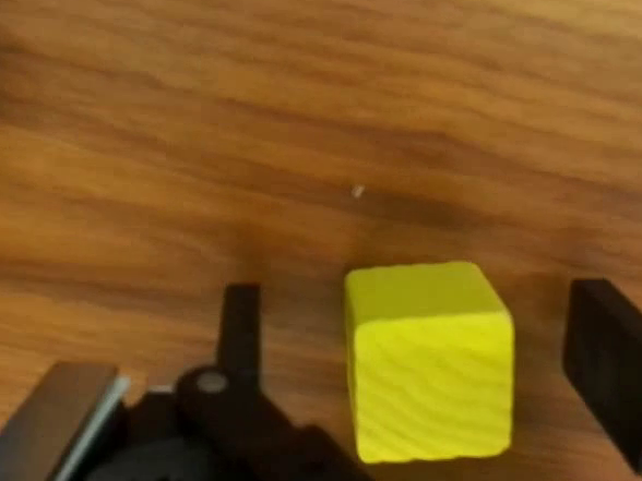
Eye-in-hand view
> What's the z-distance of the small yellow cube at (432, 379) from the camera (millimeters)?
145 millimeters.
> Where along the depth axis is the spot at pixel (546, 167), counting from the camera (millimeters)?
164 millimeters.
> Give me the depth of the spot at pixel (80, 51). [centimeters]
15.6 centimeters.
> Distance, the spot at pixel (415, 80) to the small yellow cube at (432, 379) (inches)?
2.3 inches.
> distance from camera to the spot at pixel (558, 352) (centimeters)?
17.5 centimeters.
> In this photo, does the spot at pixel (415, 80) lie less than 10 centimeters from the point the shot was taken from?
No.
